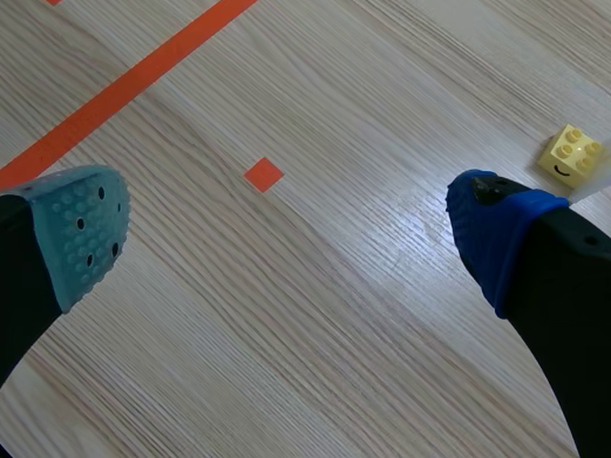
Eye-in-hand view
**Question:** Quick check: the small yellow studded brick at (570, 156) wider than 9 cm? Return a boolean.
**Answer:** false

